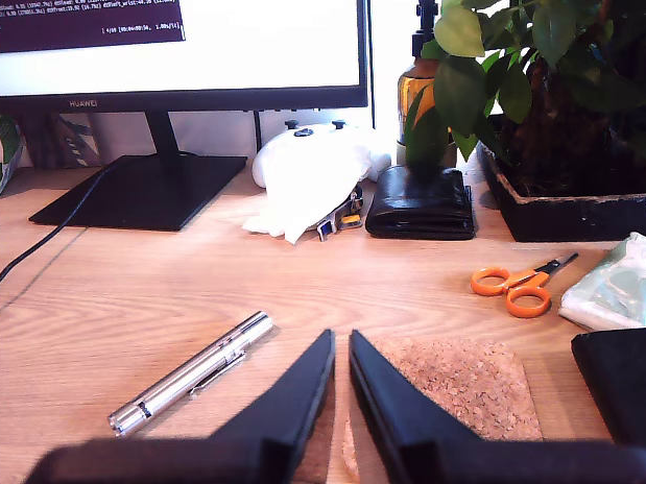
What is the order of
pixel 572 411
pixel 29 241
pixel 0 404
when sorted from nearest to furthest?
pixel 572 411 → pixel 0 404 → pixel 29 241

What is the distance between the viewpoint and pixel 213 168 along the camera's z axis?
0.600m

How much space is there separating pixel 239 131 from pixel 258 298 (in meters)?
0.330

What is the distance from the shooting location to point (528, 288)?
330 mm

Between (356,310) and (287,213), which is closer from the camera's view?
(356,310)

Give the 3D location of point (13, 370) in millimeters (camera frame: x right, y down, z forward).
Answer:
(-209, 87, 326)

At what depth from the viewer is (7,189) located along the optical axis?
612 mm

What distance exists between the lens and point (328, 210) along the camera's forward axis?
43.5 centimetres

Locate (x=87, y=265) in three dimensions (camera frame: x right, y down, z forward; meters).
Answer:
(-0.212, 0.021, 0.435)

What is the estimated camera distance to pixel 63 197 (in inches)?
21.92

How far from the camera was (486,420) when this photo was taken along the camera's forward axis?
0.817 ft

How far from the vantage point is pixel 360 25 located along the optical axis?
373mm

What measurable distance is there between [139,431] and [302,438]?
0.229m

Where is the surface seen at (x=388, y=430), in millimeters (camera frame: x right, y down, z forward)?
(11, 32, 81)

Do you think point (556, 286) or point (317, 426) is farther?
point (556, 286)

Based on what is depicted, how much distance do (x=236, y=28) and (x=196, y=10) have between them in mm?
37

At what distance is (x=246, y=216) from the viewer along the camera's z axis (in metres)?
0.489

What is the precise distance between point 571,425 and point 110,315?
318 mm

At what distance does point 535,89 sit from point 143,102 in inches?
13.79

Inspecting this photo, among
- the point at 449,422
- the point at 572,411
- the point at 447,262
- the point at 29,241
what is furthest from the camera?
the point at 29,241

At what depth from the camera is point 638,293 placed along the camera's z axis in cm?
28.1

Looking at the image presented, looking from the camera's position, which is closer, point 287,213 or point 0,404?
point 0,404

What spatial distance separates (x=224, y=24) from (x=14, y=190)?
0.388 meters
